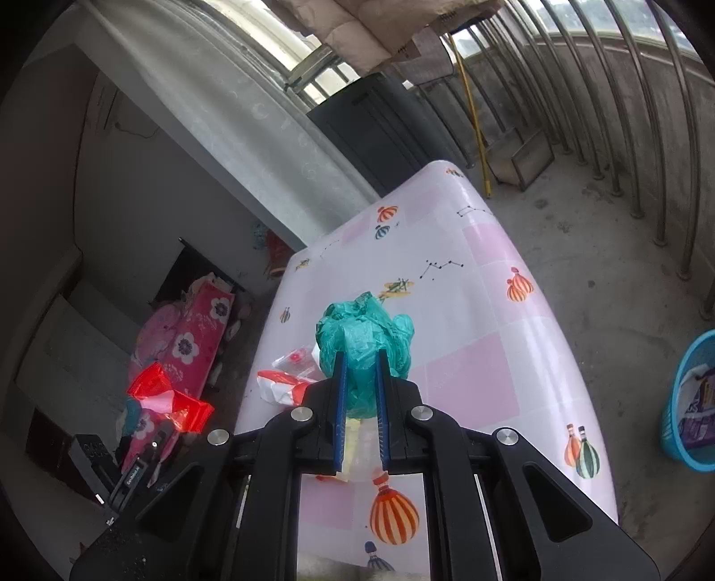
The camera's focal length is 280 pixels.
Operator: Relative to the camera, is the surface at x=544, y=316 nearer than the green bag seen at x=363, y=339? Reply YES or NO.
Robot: NO
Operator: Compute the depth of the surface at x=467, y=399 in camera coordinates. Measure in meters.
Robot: 0.234
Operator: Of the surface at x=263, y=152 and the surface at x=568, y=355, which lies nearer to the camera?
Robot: surface at x=568, y=355
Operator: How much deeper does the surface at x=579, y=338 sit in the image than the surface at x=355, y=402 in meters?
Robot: 0.438
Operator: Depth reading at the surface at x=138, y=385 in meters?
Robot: 0.232
